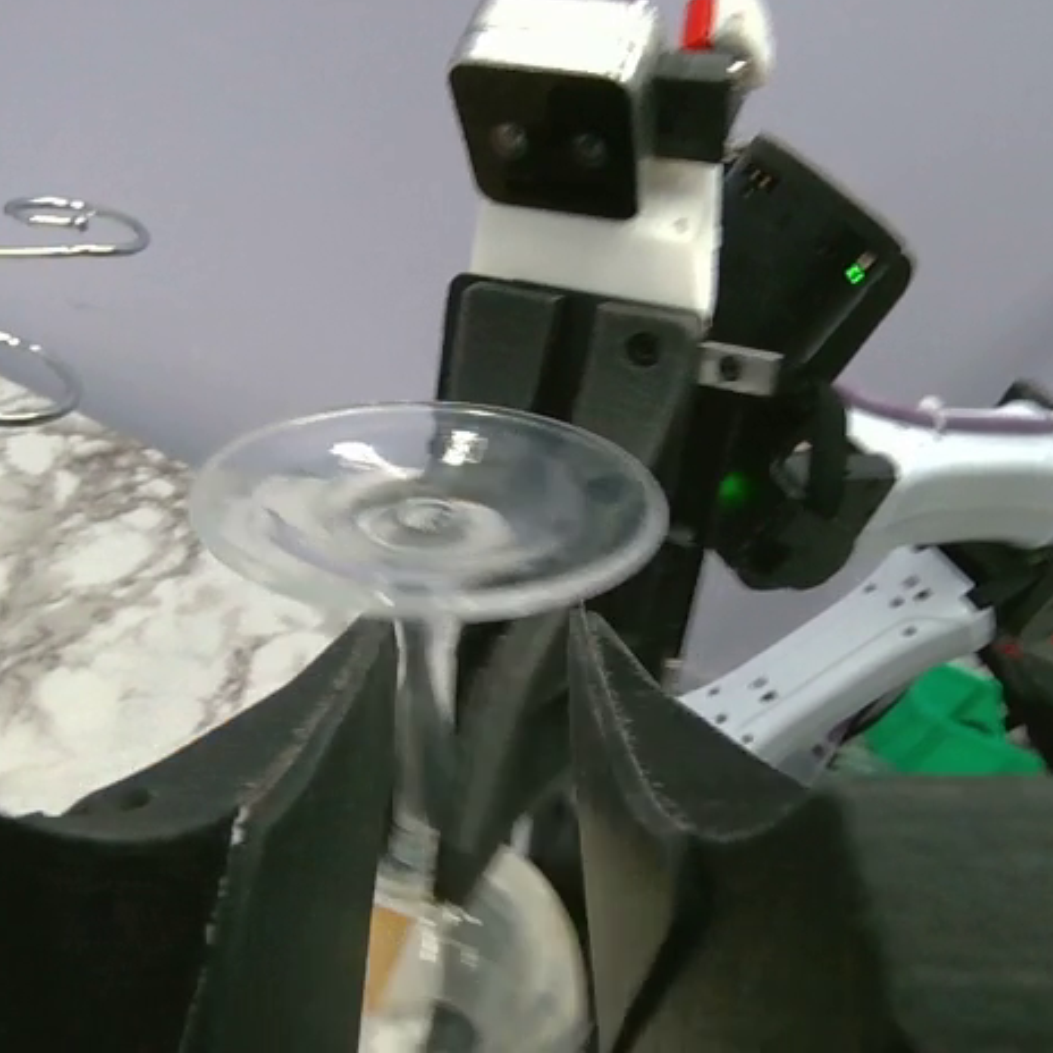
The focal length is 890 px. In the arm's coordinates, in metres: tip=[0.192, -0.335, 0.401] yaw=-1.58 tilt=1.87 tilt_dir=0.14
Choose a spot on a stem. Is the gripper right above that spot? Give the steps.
Stem: pixel (411, 768)
Going straight down, the gripper lands at: (431, 723)
Gap right in the image ~ -0.002 m
Gap up in the image ~ -0.007 m
Image right, in the arm's axes = (cos(yaw), sin(yaw)) = (cos(-1.58), sin(-1.58)) = (-0.009, -1.000)
Image up, in the arm's axes = (-sin(yaw), cos(yaw)) = (1.000, -0.009)
Move = gap right * image right + gap up * image up = -0.002 * (-0.009, -1.000) + (-0.007) * (1.000, -0.009) = (-0.007, 0.002) m
Goal = tip + move = (0.192, -0.335) + (-0.007, 0.002) = (0.185, -0.333) m
Distance to move = sqrt((-0.007)**2 + 0.002**2) = 0.007 m
Lined up (within 0.02 m)? 0.007 < 0.02, so yes
